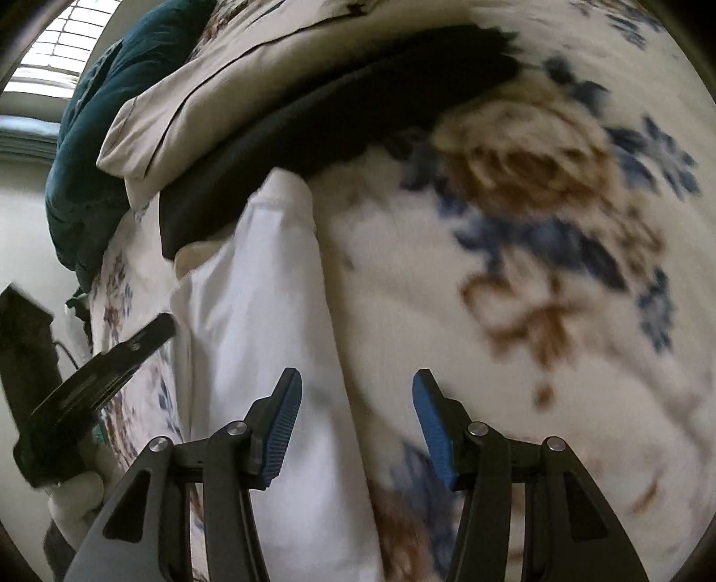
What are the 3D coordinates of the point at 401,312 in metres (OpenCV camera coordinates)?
(0.022, 0.003, 0.143)

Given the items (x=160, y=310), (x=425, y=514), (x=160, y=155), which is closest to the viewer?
(x=425, y=514)

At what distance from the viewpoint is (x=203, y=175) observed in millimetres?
171

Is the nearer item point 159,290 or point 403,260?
point 403,260

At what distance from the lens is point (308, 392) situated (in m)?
0.140

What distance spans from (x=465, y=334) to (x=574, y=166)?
10.9cm

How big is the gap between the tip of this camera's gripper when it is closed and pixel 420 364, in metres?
0.031

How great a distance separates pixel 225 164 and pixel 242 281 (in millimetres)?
85

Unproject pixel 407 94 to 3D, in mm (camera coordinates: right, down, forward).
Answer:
(26, -114, 116)

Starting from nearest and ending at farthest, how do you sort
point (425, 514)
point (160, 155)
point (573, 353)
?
point (573, 353), point (425, 514), point (160, 155)

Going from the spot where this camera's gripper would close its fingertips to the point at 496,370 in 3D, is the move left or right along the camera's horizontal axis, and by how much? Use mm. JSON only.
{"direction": "right", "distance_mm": 64}

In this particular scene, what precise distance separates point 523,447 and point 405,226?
0.399 ft

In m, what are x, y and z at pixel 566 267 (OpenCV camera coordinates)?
(0.099, -0.018, 0.104)

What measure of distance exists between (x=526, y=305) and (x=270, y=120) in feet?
0.579

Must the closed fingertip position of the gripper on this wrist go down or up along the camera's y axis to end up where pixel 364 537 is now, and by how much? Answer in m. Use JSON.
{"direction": "down", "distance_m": 0.107}

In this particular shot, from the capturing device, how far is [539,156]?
0.107 meters

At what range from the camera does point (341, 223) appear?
0.543 ft

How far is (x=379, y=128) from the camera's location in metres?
0.140

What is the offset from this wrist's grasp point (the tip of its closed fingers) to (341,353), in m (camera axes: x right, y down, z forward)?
(-0.011, -0.009, 0.029)

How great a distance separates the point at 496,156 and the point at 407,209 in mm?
61

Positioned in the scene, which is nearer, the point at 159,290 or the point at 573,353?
the point at 573,353

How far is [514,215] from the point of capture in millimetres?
117

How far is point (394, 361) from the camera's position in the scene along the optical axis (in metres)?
0.140

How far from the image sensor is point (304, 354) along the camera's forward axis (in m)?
0.141

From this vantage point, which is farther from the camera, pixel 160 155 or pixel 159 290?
pixel 159 290

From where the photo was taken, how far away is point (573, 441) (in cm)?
9.4
